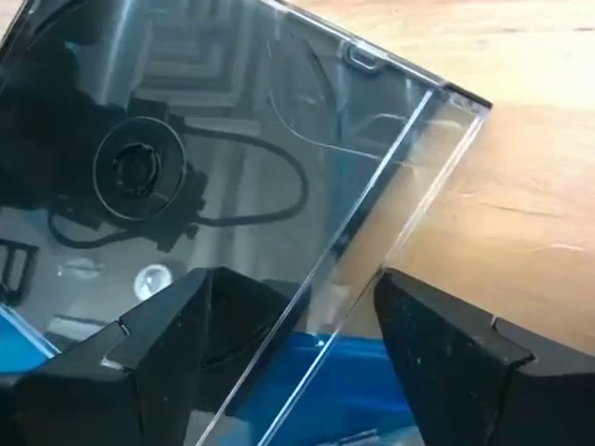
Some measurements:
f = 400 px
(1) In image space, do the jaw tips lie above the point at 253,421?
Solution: Yes.
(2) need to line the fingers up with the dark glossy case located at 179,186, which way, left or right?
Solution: That's left.
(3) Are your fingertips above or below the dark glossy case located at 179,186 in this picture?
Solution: The fingertips appear below the dark glossy case located at 179,186 in the picture.
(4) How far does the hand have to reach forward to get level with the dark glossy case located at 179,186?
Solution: The dark glossy case located at 179,186: 24 mm.
